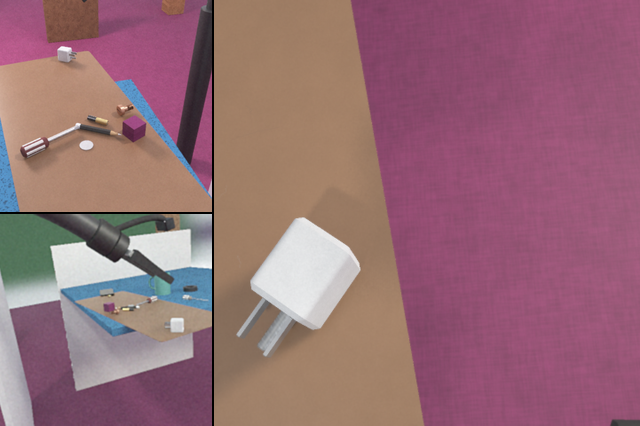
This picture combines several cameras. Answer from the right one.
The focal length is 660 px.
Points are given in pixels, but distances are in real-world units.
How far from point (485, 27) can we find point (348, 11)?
36.41 inches

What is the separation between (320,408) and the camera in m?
0.26

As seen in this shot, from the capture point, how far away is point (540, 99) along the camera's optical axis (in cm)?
114.8

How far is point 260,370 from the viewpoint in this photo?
10.37 inches

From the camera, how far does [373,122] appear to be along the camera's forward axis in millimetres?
1148

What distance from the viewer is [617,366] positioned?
1023 millimetres

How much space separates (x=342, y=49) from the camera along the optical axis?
30.2 cm

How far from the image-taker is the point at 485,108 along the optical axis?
3.765 feet

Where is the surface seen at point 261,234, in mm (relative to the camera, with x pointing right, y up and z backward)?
(-70, -9, -279)

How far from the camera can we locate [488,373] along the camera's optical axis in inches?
40.38

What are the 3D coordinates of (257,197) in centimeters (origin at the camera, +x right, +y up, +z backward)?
(-7.4, 0.7, -28.4)

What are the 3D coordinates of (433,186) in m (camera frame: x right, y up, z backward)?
(0.011, 0.044, -1.112)

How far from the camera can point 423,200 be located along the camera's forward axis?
1106 mm
